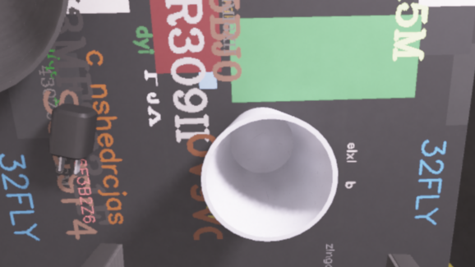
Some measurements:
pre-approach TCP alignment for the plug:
Left by 0.141 metres, up by 0.006 metres.
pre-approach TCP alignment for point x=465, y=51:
Right by 0.176 metres, up by 0.067 metres.
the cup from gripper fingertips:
0.173 metres.
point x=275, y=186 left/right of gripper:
Right.
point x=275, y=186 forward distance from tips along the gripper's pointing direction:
0.151 metres.
